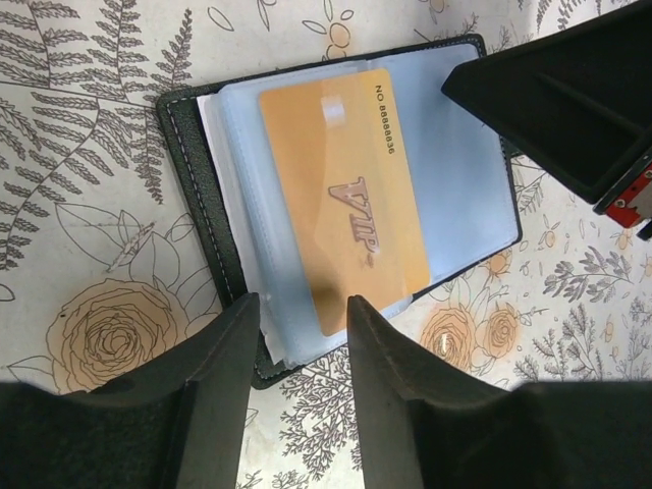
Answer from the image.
the tan VIP card at (x=343, y=194) z-depth (m): 0.154
pixel (x=321, y=372) camera distance (m): 0.171
pixel (x=294, y=181) camera range (m): 0.143
pixel (x=110, y=186) camera depth (m): 0.126
